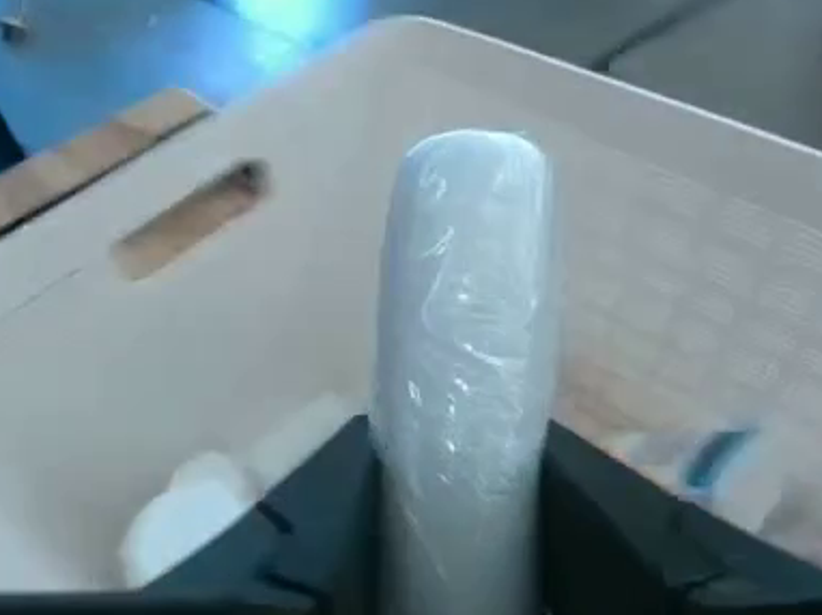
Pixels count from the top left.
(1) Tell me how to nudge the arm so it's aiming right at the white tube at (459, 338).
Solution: 0.003m to the left and 0.024m up.
